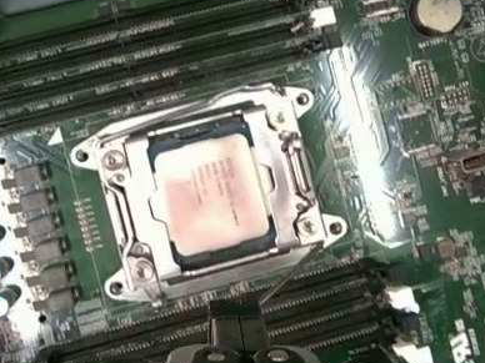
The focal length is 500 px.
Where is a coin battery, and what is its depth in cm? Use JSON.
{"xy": [434, 10], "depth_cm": 20.9}
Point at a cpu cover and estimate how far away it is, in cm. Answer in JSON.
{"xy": [289, 177], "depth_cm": 20.3}
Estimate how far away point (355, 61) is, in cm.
21.2
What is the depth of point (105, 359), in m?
0.20
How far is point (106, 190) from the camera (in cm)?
19.9
